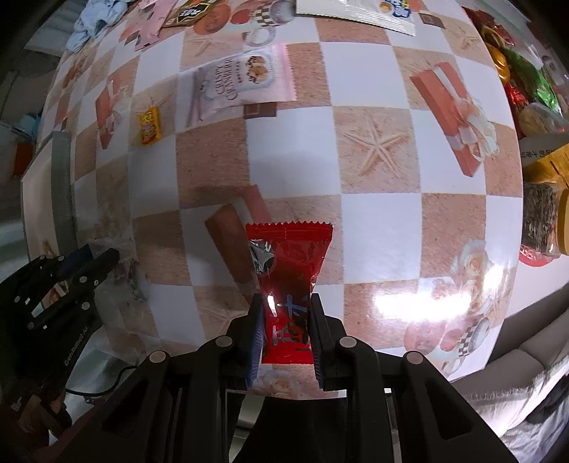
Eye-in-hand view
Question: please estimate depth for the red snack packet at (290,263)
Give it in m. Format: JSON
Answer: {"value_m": 0.094}

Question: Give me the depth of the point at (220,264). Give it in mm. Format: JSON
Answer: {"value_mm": 152}

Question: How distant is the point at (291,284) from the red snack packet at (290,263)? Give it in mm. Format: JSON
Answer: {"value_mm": 10}

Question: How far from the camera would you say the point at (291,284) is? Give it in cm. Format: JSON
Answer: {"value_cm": 9.7}

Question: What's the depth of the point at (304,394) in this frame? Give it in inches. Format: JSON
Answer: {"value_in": 6.5}

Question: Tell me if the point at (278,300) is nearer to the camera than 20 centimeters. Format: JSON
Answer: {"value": true}

